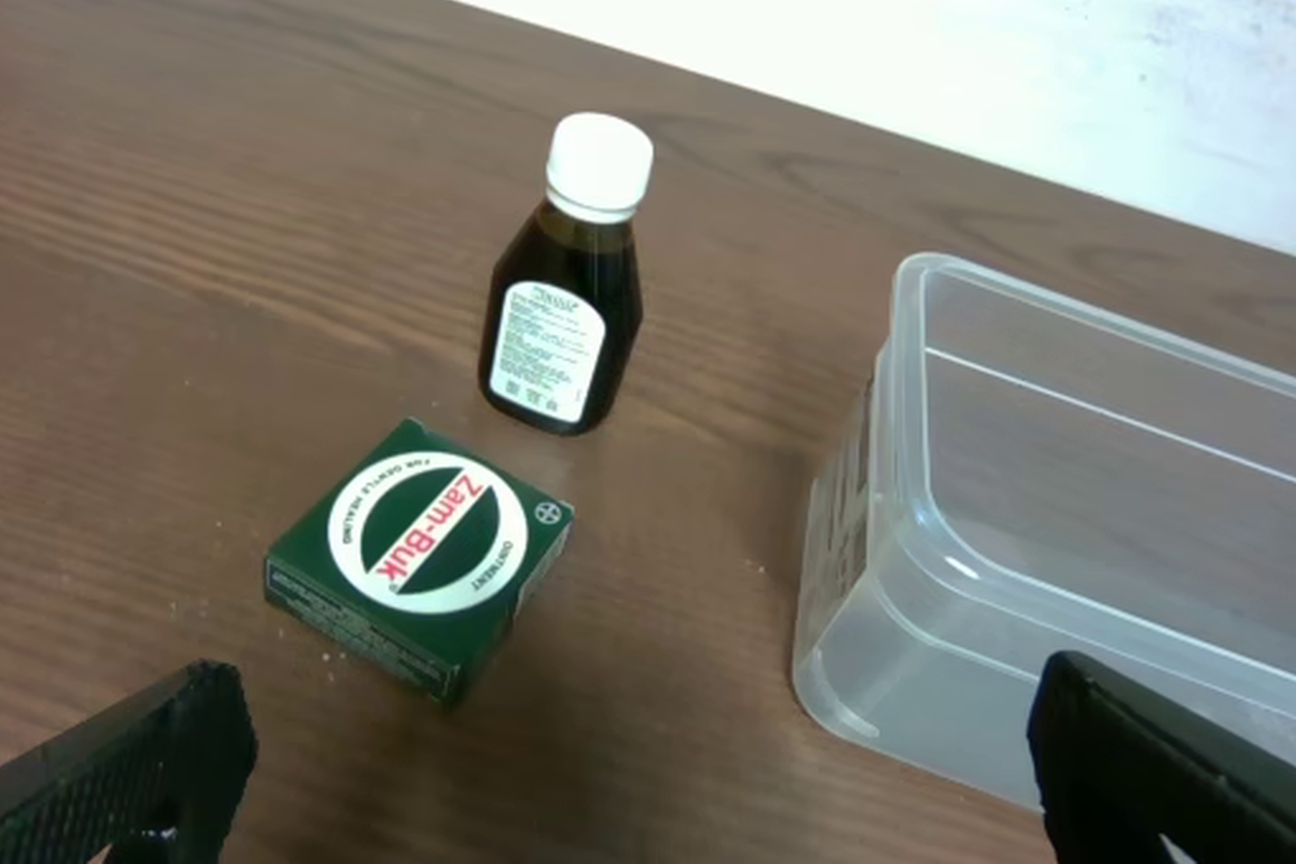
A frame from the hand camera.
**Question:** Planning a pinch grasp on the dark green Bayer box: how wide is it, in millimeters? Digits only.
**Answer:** 64

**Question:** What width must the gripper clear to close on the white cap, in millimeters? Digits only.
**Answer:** 29

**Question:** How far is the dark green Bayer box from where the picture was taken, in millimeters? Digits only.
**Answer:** 229

